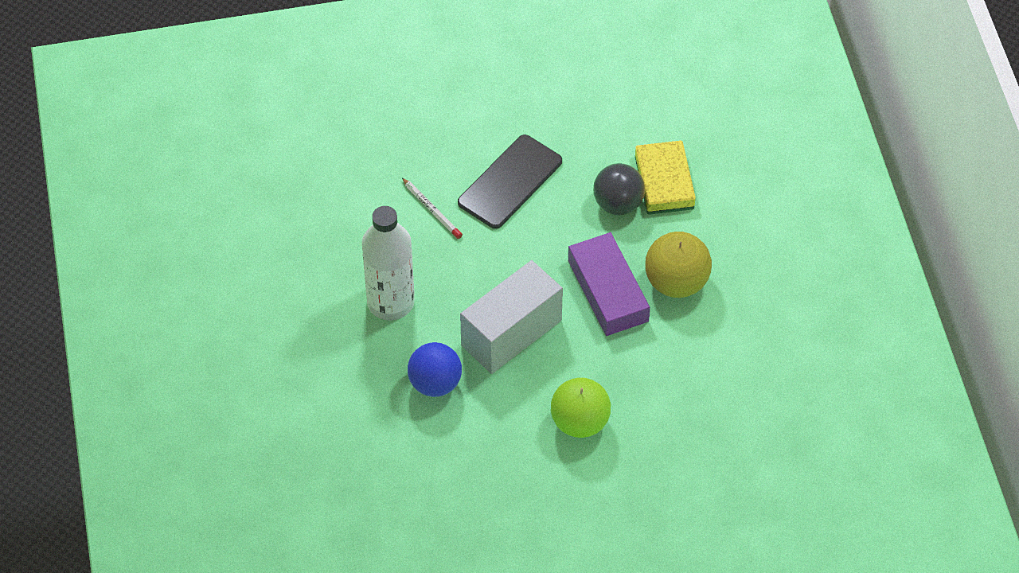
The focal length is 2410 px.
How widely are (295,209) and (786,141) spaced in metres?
0.653

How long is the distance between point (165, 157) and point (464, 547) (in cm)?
69.9

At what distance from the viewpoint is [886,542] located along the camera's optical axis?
112.44 inches

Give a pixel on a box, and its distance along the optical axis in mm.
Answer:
(511,317), 2943 mm

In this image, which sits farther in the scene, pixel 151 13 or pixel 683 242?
pixel 151 13

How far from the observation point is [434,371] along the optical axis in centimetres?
291.7

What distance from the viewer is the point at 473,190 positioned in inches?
123.31

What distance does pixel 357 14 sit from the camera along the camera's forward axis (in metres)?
3.308

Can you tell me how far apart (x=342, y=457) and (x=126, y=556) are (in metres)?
0.284

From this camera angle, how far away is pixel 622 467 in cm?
291.2

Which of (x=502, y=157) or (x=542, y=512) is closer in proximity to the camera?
(x=542, y=512)

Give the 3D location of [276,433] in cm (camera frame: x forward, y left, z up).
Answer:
(293.9, 28.3, -17.9)

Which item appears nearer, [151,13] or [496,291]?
[496,291]

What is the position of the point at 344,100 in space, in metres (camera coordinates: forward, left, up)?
(3.225, 0.221, 0.248)

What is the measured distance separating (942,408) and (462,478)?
1.953 ft

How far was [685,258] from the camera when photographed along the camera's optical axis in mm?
2992

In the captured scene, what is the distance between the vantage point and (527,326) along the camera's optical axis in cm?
296.8

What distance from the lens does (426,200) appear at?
10.245 ft
